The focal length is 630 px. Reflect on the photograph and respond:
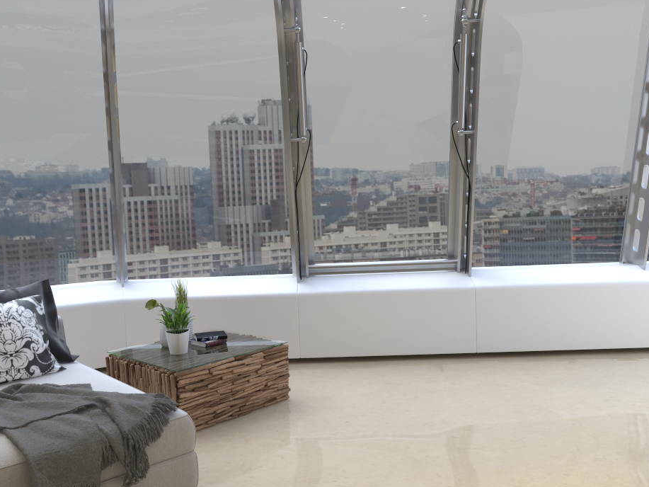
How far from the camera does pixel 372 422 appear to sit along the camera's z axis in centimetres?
404

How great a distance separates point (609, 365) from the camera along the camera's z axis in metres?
5.15

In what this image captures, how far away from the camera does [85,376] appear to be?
146 inches

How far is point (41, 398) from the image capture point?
10.2ft

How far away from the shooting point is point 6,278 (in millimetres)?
5474

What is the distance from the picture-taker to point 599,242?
5868 mm

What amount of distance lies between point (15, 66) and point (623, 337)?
5.54 m

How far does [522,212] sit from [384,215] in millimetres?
1257

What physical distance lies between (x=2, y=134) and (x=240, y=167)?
197cm

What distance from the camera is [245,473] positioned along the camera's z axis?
334 cm

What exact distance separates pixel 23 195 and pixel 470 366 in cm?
406

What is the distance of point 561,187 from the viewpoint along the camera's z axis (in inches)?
224

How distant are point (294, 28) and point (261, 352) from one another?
99.6 inches

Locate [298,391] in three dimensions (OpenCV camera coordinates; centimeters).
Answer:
(-20, 112, 475)

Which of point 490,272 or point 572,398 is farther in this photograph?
point 490,272

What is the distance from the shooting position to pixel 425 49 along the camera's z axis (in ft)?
17.3

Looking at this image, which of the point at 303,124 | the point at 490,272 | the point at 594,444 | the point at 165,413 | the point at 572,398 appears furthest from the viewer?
the point at 490,272

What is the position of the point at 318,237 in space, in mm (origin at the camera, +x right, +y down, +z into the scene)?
(-54, -56, 5866)

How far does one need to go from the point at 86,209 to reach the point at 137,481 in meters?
3.35

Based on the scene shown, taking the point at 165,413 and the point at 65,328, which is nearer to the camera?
the point at 165,413

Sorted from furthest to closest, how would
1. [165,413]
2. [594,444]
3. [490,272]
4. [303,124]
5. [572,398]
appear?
1. [490,272]
2. [303,124]
3. [572,398]
4. [594,444]
5. [165,413]

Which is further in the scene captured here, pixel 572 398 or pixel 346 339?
pixel 346 339

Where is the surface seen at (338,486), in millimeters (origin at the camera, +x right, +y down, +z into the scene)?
(71, 1220, 3150)
